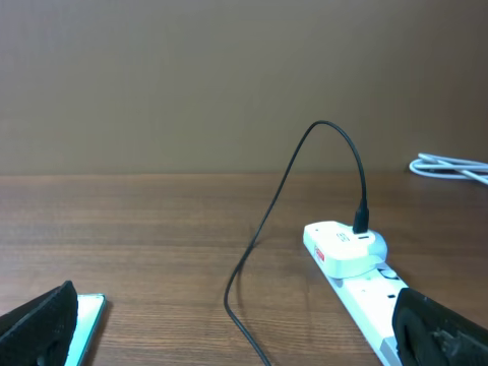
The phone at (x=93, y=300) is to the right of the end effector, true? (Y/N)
N

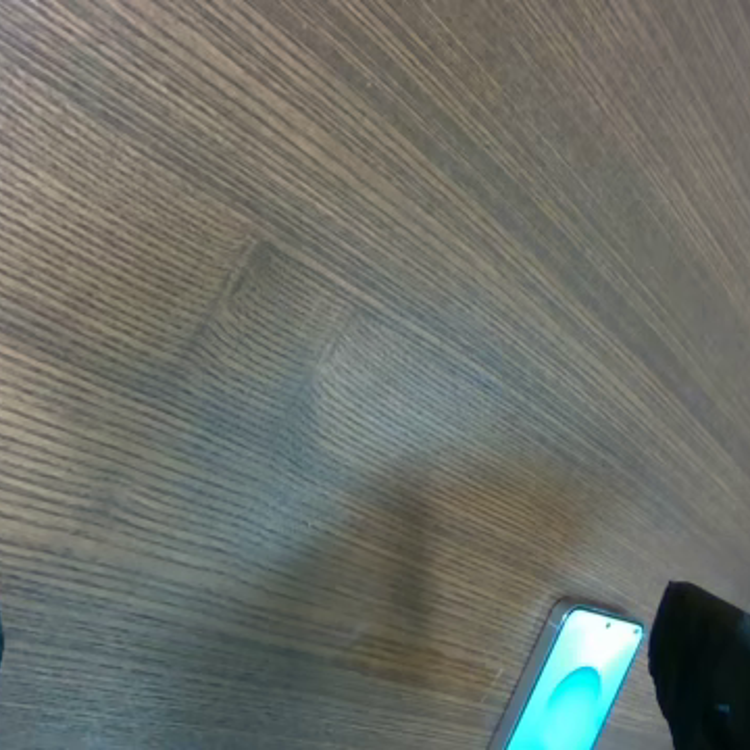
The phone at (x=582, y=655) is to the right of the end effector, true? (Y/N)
Y

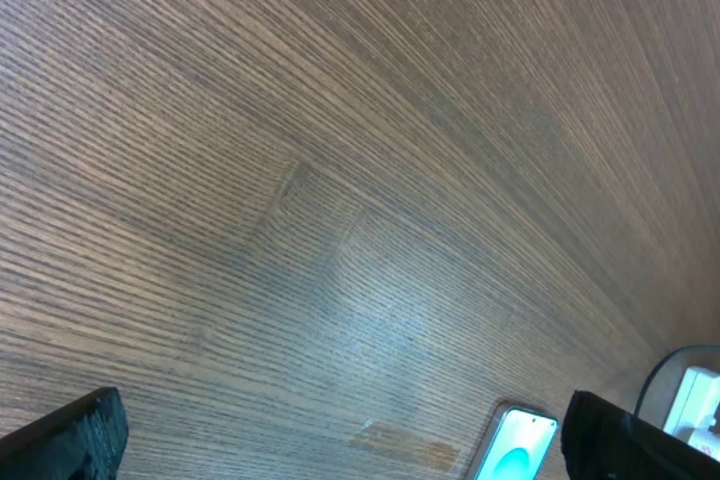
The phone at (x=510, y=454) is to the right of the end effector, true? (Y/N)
Y

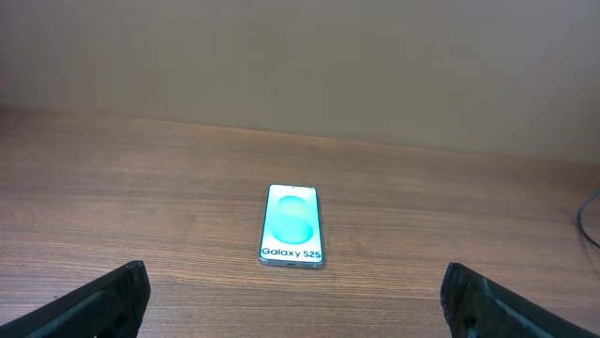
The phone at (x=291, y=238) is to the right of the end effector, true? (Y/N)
N

